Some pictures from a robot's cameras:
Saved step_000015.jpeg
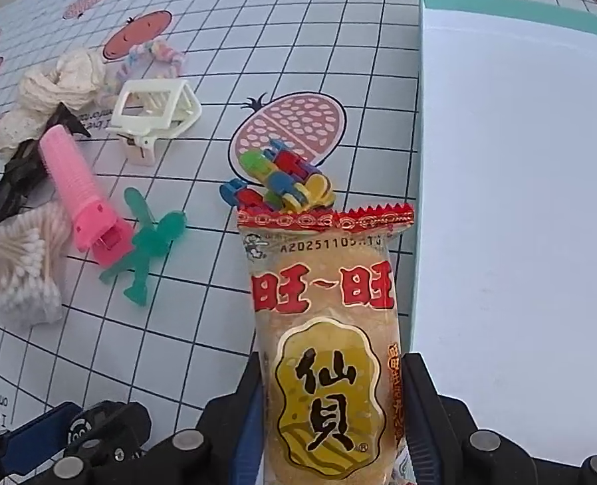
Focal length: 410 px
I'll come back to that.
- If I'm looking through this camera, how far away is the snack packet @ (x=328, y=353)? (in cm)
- 10.5 centimeters
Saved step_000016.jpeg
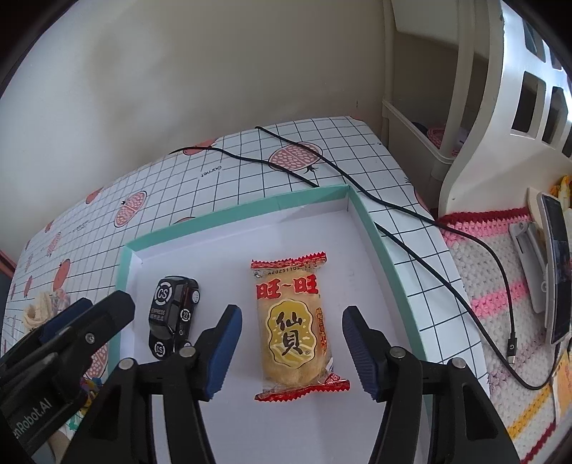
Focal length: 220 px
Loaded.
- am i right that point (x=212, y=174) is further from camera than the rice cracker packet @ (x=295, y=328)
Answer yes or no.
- Yes
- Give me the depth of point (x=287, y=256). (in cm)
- 18.3 centimeters
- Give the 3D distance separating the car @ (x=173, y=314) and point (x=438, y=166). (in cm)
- 33.8 centimeters
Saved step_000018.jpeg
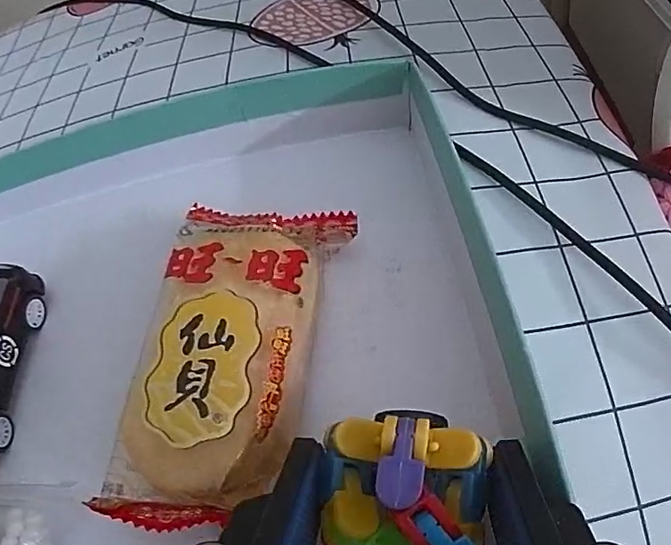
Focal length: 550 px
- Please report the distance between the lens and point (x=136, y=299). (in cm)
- 17.9 centimeters
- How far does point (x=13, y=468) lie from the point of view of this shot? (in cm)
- 15.0 centimeters
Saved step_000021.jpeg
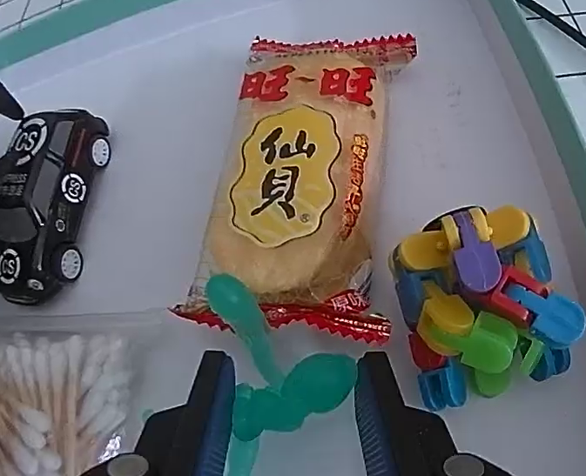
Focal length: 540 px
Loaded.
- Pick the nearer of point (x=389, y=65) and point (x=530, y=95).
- Point (x=530, y=95)
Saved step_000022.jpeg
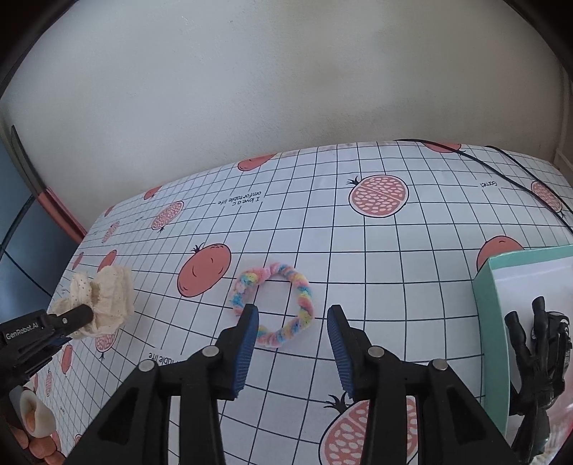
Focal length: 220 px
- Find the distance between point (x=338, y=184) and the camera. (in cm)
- 23.7 centimeters
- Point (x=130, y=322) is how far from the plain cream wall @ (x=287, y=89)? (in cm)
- 41.9 centimeters
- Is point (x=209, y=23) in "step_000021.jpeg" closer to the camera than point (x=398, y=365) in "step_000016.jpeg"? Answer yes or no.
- No
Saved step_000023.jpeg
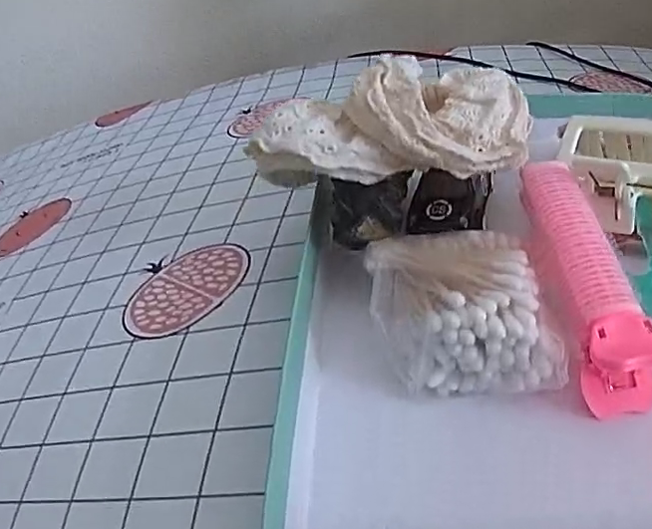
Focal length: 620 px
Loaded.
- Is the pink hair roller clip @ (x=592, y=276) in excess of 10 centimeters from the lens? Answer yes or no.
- Yes
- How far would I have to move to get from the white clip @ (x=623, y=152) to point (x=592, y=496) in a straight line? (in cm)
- 14.7 centimeters
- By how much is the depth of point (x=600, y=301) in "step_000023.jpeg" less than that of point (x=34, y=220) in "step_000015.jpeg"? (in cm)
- 3.3 centimeters
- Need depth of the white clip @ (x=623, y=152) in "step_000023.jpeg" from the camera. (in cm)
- 23.6 centimeters
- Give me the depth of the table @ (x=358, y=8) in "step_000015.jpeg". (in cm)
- 27.5 centimeters
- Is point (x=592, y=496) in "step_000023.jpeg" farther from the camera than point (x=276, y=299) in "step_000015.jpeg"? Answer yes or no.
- Yes
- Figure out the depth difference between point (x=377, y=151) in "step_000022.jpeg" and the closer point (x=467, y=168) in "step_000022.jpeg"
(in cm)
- 6.4 centimeters
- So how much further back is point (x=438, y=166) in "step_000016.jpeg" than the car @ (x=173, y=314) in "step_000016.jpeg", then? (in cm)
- 8.7 centimeters
